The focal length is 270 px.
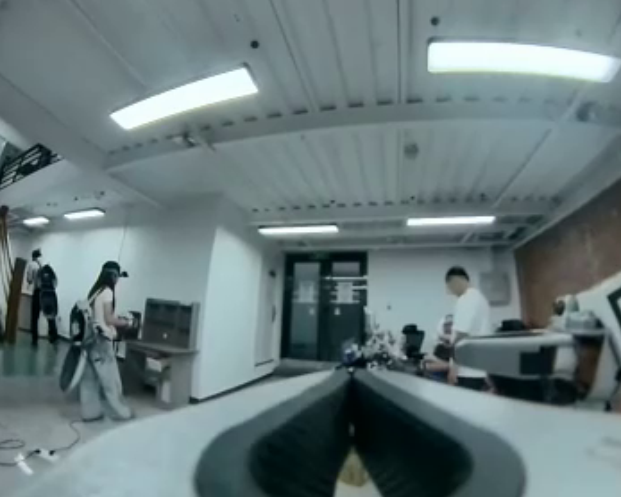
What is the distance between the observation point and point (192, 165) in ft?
10.35

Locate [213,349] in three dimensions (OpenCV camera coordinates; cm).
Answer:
(-130.6, 135.5, 344.8)

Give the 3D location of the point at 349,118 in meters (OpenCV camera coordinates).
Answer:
(0.313, -1.074, 2.071)

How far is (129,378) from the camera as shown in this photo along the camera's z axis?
3.10 meters

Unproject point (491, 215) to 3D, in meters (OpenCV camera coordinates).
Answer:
(2.487, -0.452, 3.234)

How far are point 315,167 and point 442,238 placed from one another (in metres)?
2.94

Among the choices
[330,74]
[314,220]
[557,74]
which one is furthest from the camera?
[314,220]

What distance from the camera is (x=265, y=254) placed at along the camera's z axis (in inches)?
194.39

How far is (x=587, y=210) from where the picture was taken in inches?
99.18

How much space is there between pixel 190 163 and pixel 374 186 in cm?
237.6

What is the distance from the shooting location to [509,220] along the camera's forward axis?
3.97 m

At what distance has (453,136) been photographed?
2353 mm

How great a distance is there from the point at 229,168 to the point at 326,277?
2749mm

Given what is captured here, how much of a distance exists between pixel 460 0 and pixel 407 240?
13.201 ft

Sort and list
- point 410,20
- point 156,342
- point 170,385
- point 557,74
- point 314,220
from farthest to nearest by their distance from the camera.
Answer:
point 314,220 → point 156,342 → point 170,385 → point 410,20 → point 557,74

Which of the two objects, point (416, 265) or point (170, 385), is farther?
point (416, 265)

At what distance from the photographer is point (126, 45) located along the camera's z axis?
1.51m

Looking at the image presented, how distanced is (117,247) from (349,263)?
413.6cm

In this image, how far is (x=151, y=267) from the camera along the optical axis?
150.62 inches

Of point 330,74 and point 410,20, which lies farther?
point 330,74

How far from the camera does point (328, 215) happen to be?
4130 mm

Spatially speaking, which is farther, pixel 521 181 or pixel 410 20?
pixel 521 181

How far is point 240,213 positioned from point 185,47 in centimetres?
285.6
